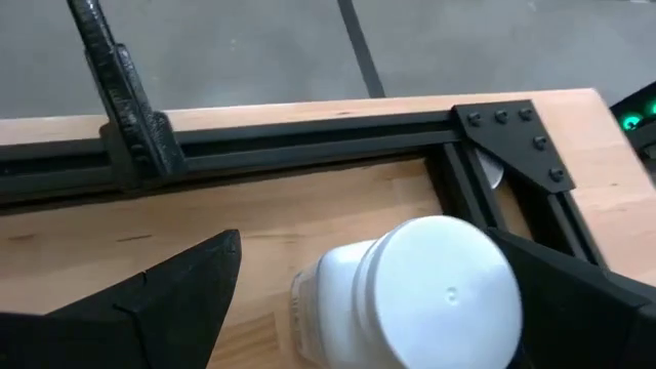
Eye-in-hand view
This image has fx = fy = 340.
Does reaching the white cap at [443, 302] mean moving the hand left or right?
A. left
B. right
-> B. right
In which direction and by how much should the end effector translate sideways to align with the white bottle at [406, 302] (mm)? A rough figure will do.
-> right: 5 mm
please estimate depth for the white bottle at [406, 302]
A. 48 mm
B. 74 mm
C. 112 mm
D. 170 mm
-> B. 74 mm
